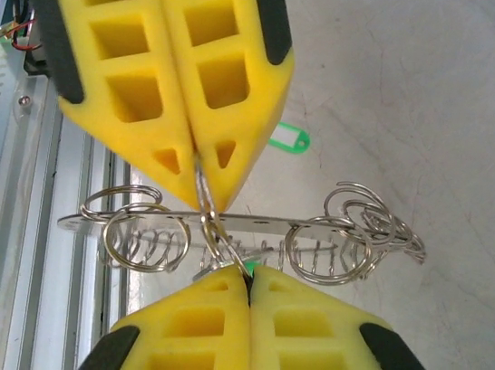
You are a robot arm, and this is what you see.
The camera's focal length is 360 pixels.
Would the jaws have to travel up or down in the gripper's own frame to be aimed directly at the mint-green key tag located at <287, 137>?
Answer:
Down
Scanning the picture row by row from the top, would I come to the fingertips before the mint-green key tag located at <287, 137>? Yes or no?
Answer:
No
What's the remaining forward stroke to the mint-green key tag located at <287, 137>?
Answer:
8.1 inches
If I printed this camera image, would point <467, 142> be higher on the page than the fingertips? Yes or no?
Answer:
Yes
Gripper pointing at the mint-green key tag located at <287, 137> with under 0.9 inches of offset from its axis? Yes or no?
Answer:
No
